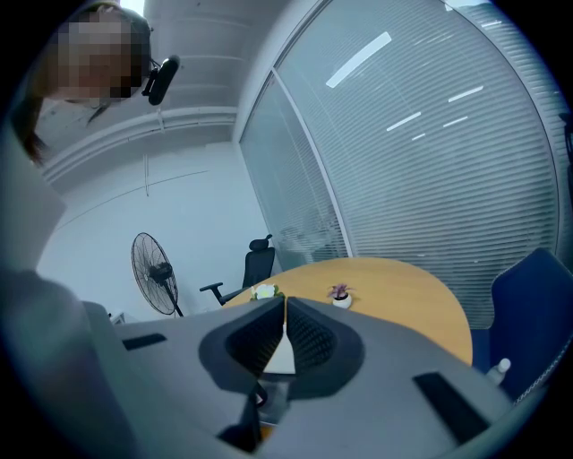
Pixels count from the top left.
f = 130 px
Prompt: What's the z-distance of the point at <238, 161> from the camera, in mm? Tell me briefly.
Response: The depth of the point at <238, 161> is 1791mm.

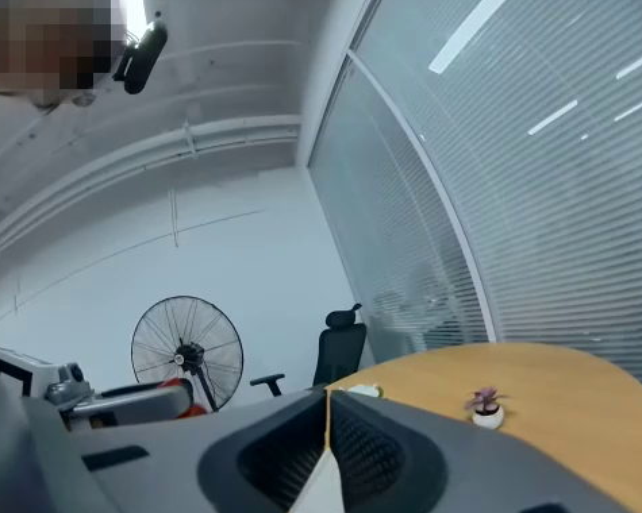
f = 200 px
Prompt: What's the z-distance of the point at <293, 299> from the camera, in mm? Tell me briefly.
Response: The depth of the point at <293, 299> is 1699mm.

